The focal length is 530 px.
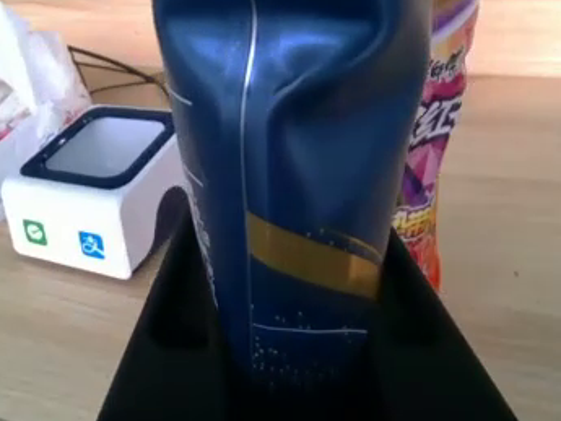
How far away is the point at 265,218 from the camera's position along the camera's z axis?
0.07 meters

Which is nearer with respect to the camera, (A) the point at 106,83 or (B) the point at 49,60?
(B) the point at 49,60

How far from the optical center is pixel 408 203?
8.75 inches

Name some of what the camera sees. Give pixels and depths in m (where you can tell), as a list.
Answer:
- lotion tube [288,125]
- tea bottle [446,93]: 0.199 m

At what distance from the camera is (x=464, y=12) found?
0.602ft

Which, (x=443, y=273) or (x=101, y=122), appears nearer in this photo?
(x=443, y=273)

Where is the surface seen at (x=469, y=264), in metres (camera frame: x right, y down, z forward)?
(0.110, 0.032, 0.329)

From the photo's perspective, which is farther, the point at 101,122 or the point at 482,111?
the point at 482,111

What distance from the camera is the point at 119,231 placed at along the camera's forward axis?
12.05 inches

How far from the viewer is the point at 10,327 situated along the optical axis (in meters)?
0.30

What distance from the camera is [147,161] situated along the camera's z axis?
12.94 inches

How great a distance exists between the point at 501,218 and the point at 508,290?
2.73 inches

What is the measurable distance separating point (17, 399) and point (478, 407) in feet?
0.85

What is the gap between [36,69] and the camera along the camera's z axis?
1.603 ft

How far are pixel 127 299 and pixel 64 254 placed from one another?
0.05 m

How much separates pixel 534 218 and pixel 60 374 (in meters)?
0.30

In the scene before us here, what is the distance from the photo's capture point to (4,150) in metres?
0.41

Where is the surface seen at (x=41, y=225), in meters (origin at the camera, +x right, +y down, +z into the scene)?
(-0.150, 0.009, 0.327)
